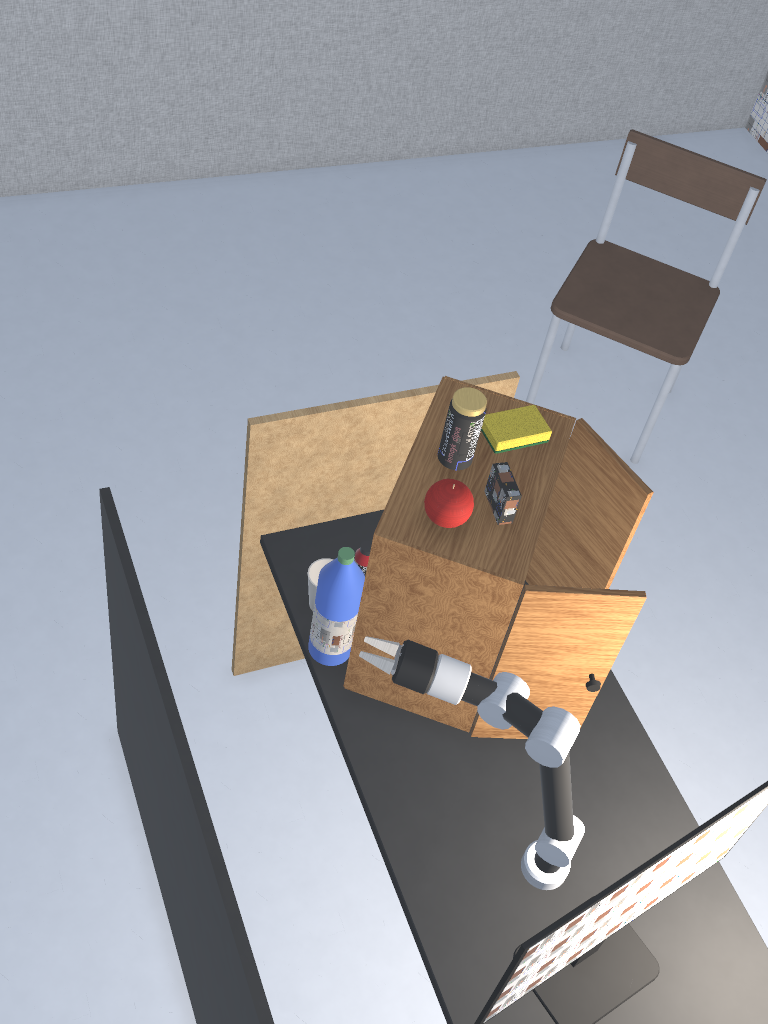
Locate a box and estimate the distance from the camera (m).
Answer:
[502,493], 2.011 m

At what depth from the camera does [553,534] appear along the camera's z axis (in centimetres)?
244.5

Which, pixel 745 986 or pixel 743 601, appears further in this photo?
pixel 743 601

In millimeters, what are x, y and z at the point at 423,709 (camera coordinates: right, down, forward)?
(77, 383, 2336)

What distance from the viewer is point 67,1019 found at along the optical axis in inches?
100.99

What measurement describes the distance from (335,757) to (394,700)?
2.490 ft

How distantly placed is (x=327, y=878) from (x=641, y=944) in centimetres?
94.5

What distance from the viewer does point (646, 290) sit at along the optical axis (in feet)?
12.109

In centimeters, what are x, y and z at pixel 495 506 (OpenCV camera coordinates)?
(19.0, -0.9, 205.1)

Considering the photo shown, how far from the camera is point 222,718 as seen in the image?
3.075m

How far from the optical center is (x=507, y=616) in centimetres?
204.7

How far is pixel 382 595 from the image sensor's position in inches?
83.26

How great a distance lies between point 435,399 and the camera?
2227 millimetres

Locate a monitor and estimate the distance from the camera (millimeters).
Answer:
[604, 916], 1788 millimeters

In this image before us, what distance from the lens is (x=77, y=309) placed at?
3.974 meters

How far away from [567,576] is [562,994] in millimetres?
808

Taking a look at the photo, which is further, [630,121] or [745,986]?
[630,121]

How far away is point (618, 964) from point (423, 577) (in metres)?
0.751
